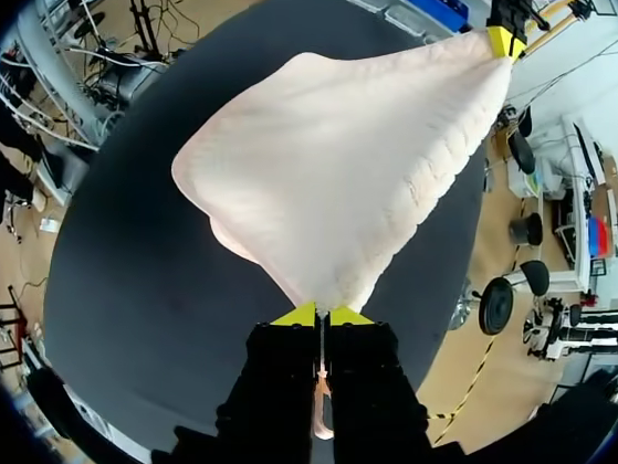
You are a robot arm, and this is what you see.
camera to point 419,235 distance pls 34.9cm
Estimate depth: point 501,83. 13.0cm
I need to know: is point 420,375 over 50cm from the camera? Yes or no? no
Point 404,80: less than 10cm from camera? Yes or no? no
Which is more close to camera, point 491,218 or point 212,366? point 212,366
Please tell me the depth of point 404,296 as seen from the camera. 33.0cm
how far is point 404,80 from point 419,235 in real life 24.8cm
